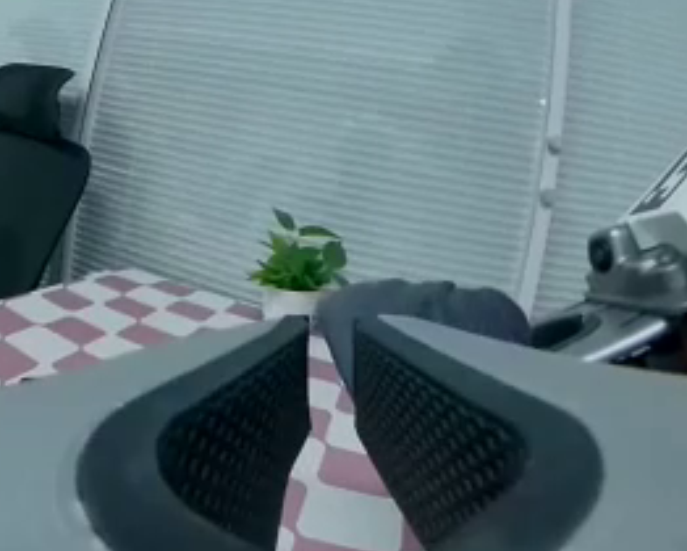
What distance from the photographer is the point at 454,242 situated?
31.78 inches

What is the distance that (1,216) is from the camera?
2.560ft

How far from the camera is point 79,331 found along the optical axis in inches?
22.58

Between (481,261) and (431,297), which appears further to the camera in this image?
(481,261)

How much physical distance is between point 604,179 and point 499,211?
0.23 m

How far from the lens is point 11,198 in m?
0.78

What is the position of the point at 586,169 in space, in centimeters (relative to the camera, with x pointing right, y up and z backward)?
(50.1, 18.8, -72.6)

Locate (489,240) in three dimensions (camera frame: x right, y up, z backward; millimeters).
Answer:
(296, 62, -796)

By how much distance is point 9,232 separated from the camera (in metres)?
0.78

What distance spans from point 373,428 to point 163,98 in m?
0.94

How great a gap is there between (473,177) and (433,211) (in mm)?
107

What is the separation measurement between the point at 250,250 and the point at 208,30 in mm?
527

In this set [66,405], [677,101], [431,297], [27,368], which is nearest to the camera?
[66,405]

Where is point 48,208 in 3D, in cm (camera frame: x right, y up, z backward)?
(-65.2, 10.4, -76.1)

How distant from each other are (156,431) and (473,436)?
57 millimetres

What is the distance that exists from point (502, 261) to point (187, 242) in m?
0.69

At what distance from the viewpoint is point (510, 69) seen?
70.2 cm

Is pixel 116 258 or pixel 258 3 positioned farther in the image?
pixel 116 258

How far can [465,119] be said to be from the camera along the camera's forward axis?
74.1cm

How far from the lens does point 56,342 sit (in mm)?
528

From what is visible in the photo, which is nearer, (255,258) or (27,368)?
(27,368)

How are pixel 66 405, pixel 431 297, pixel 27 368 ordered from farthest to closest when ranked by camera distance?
pixel 27 368
pixel 431 297
pixel 66 405

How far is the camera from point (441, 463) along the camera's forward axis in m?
0.09
